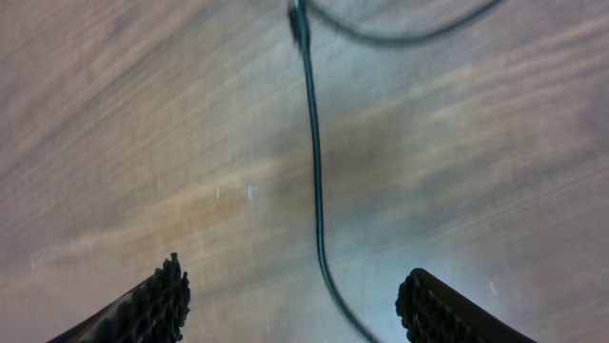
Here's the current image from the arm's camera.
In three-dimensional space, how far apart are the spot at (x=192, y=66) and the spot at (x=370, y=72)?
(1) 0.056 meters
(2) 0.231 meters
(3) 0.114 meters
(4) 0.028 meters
3

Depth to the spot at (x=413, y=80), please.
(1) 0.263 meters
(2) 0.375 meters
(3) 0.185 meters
3

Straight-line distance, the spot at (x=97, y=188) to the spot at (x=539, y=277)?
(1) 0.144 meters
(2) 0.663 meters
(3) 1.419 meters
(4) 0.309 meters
4

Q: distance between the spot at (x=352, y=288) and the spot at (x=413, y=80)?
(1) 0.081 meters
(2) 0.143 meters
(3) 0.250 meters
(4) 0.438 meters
2

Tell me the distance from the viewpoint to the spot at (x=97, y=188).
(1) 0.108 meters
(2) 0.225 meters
2

